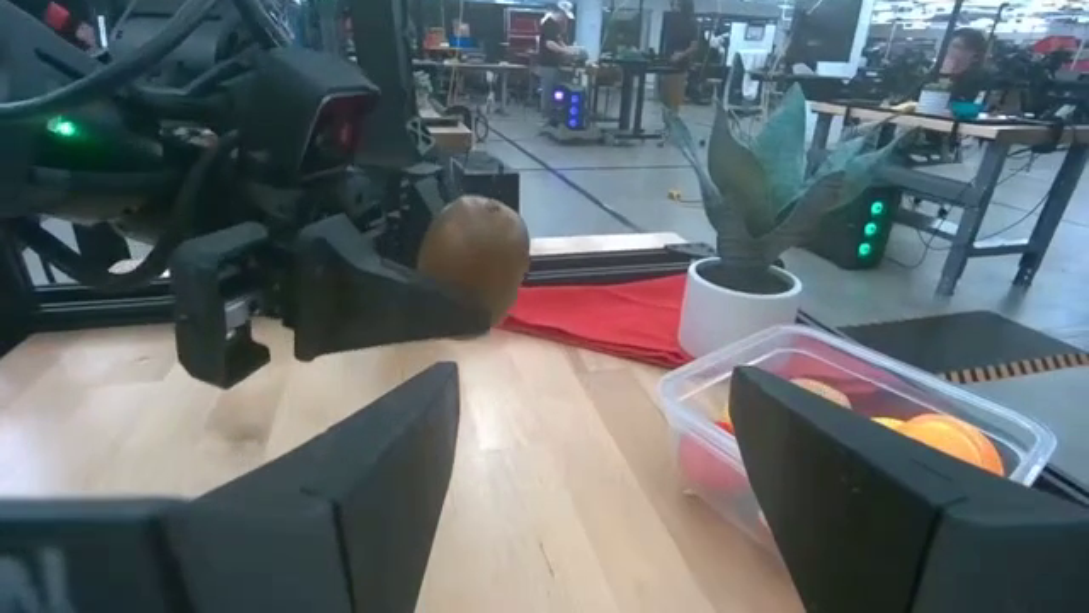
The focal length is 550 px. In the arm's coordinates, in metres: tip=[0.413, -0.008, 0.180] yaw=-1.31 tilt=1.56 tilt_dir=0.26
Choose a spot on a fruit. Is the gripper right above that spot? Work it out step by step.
Fruit: at (473, 247)
Where the gripper would land: below the picture
Offset right in the picture ≈ -0.040 m
Offset up in the picture ≈ 0.131 m
Picture right, in the arm's axes = (cos(yaw), sin(yaw)) = (cos(-1.31), sin(-1.31)) = (0.258, -0.966)
Picture up, in the arm's axes = (-sin(yaw), cos(yaw)) = (0.966, 0.258)
Move = offset right × picture right + offset up × picture up = -0.040 × (0.258, -0.966) + 0.131 × (0.966, 0.258) = (0.116, 0.072) m
New position = tip + move = (0.413, -0.008) + (0.116, 0.072) = (0.529, 0.064) m
Length of the move = √(0.116² + 0.072²) = 0.137 m
Lined up (within 0.02 m)? 0.137 ≥ 0.02, so no
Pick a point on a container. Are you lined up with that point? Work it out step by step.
Container: at (890, 390)
Where the gripper would land: below the picture
Offset right in the picture ≈ 0.231 m
Offset up in the picture ≈ 0.233 m
Picture right, in the arm's axes = (cos(yaw), sin(yaw)) = (cos(-1.31), sin(-1.31)) = (0.258, -0.966)
Picture up, in the arm's axes = (-sin(yaw), cos(yaw)) = (0.966, 0.258)
Move = offset right × picture right + offset up × picture up = 0.231 × (0.258, -0.966) + 0.233 × (0.966, 0.258) = (0.285, -0.163) m
New position = tip + move = (0.413, -0.008) + (0.285, -0.163) = (0.698, -0.171) m
Length of the move = √(0.285² + (-0.163)²) = 0.328 m
Lined up (within 0.02 m)? 0.328 ≥ 0.02, so no
